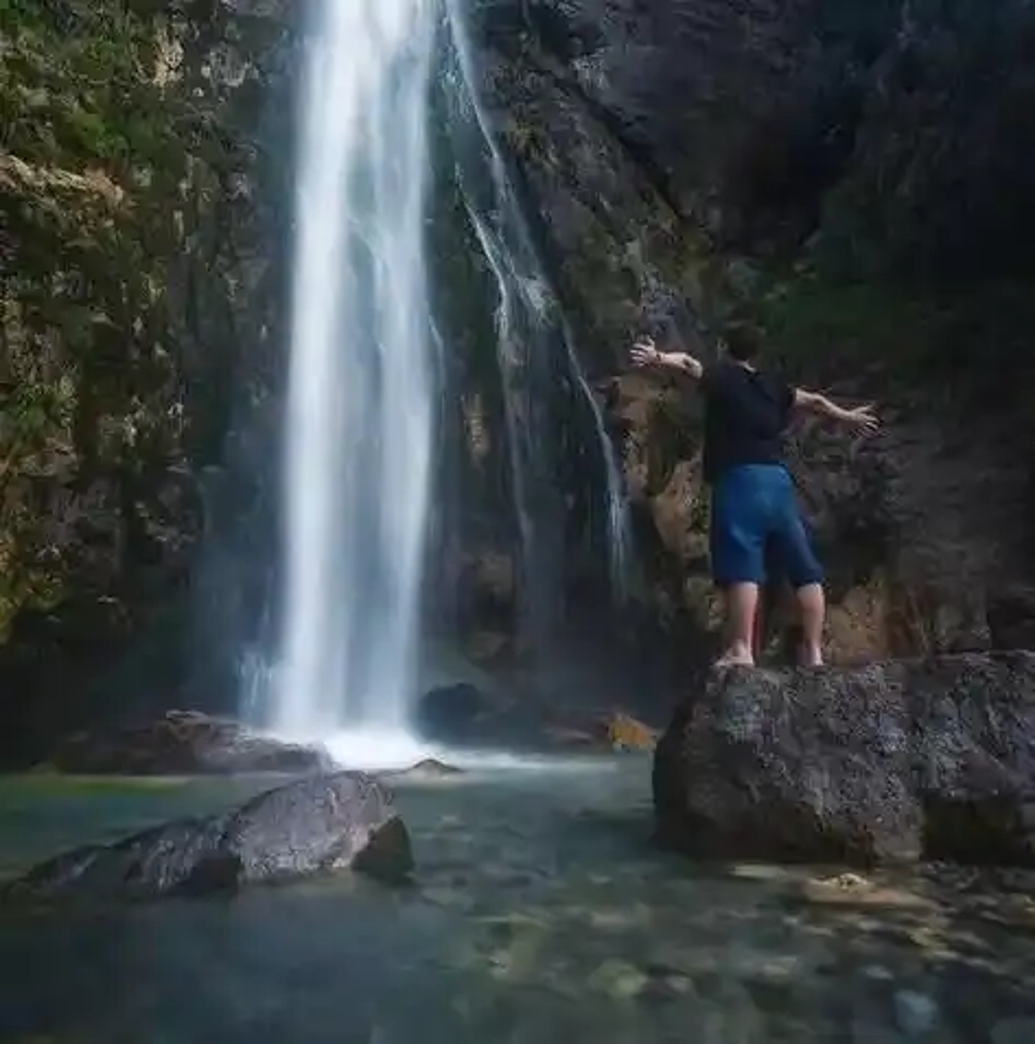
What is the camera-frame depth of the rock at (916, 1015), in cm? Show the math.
Opposite edges: (916, 990), (916, 1036)
Actual size parallel to the image plane ~ 10.5 cm
Size in the image = 1036 - 990 = 46 px
Focal length ~ 1300 px
Depth = focal length * actual size / size in the image = 1300 * 10.5 / 46 = 296.7 cm
